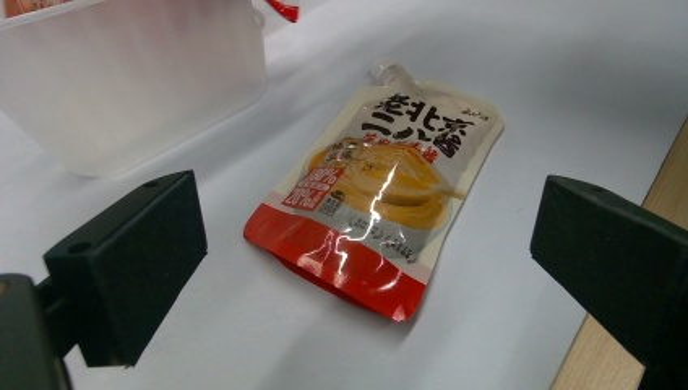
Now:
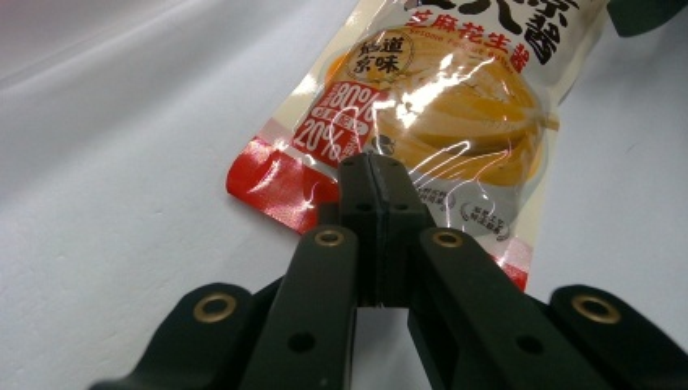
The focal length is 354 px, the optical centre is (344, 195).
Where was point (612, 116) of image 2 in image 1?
[509, 189]
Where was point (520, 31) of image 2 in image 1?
[429, 140]
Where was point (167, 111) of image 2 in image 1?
[210, 187]
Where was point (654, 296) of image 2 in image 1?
[520, 309]
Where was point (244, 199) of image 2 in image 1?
[250, 239]
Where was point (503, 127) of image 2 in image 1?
[413, 192]
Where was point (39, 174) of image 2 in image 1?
hidden
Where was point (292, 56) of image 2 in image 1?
[291, 152]
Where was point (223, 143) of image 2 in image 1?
[241, 207]
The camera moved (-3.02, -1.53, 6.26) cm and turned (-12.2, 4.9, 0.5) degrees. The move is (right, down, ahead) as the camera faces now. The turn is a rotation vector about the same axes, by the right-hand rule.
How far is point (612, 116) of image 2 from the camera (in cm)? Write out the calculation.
In image 1: (509, 189)
Lens distortion: small
Without the rotation = (509, 189) rotated by (12.2, -4.9, -0.5) degrees = (477, 112)
Shift in x = 477 − 612 = -135 px
Pixels from centre = 477 − 344 = 133 px
Depth = (focal length × move right − pixels from centre × move ahead) ÷ shift = (354 × (-3.02) − 133 × 6.26) ÷ (-135) = (-1069.08 − 832.58) ÷ (-135) = -1901.66 ÷ (-135) = 14.1 cm
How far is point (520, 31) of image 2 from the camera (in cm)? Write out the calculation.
In image 1: (429, 140)
Lens distortion: small
Without the rotation = (429, 140) rotated by (12.2, -4.9, -0.5) degrees = (401, 60)
Shift in x = 401 − 520 = -119 px
Pixels from centre = 401 − 344 = 57 px
Depth = (focal length × move right − pixels from centre × move ahead) ÷ shift = (354 × (-3.02) − 57 × 6.26) ÷ (-119) = (-1069.08 − 356.82) ÷ (-119) = -1425.9 ÷ (-119) = 12.0 cm
